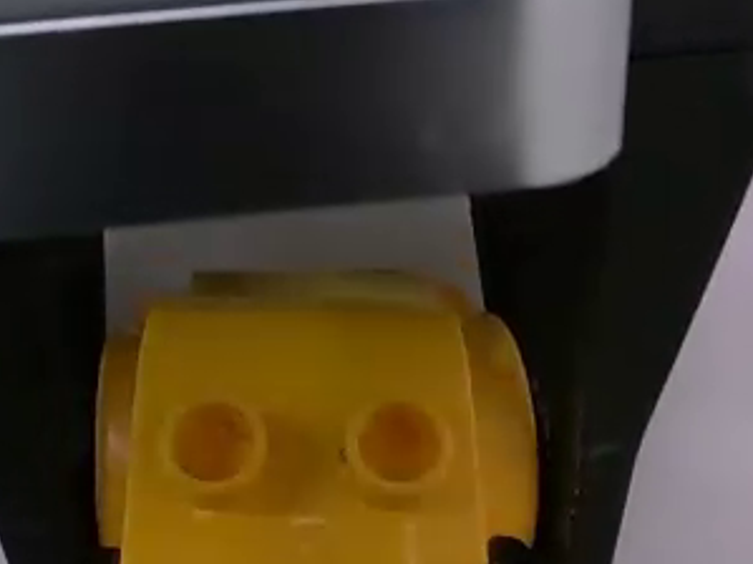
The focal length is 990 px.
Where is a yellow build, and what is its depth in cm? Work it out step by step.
Position in the image: (318, 439)
Opposite edges: (122, 552), (484, 552)
Size in pixels = 484 - 122 = 362 px
Real size: about 3.2 cm
Distance from the camera = focal length * real size / size in pixels = 990 * 3.2 / 362 = 8.8 cm
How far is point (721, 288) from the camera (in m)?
0.17
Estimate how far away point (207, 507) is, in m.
0.09
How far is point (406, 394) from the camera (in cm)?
9.5
